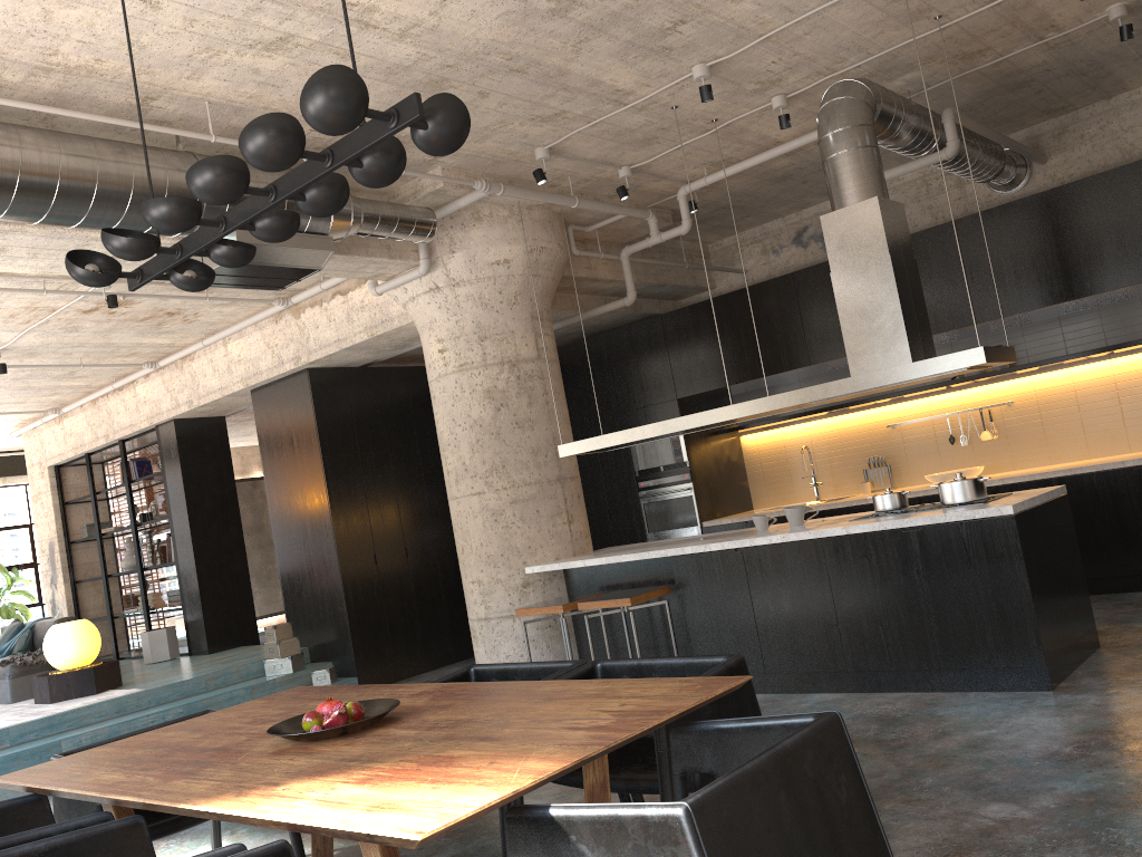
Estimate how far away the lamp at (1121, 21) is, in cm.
615.0
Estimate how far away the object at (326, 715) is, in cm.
328.7
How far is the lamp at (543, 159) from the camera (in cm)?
681.3
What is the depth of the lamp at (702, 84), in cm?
590.4
